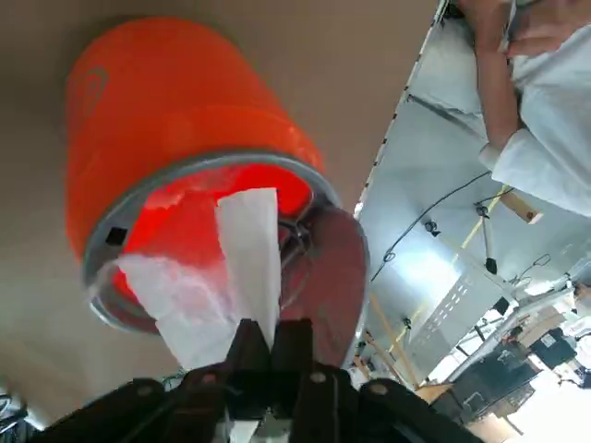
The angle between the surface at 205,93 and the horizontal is 87°.
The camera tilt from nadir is 50°.
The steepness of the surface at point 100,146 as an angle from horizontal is 85°.
